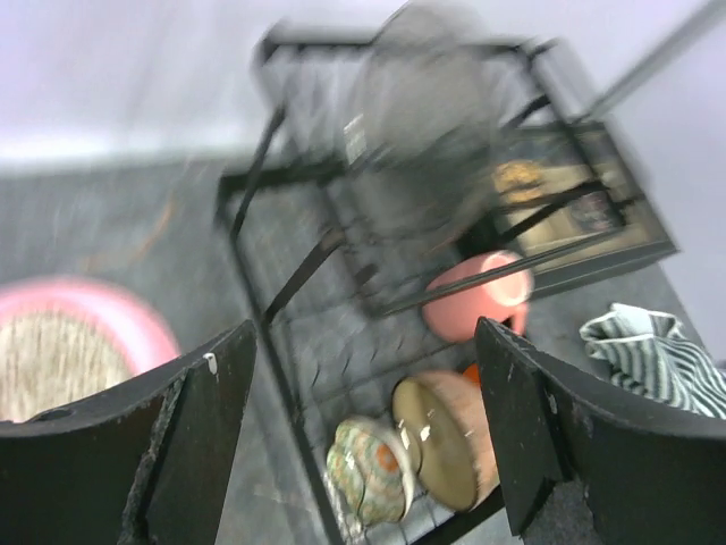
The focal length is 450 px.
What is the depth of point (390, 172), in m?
0.33
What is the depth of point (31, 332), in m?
0.39
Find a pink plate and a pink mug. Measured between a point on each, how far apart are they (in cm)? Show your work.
Pink plate: pixel (140, 334), depth ≈ 41.5 cm
Pink mug: pixel (452, 317), depth ≈ 49.3 cm
Offset across the image ≈ 30.7 cm
Depth offset = 49.3 − 41.5 = 7.8 cm
Distance = √(offset across the image² + depth offset²) = √(30.7² + 7.8²) = 31.7 cm
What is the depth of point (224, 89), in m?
0.48
